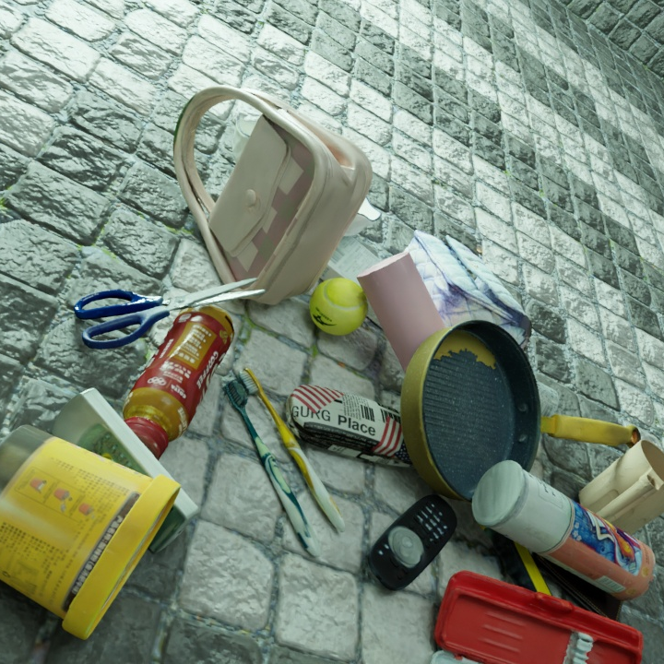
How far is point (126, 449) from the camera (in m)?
0.657
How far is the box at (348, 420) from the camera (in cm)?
87.0
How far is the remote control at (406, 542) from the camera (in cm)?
82.2
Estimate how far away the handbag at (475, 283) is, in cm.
107.0
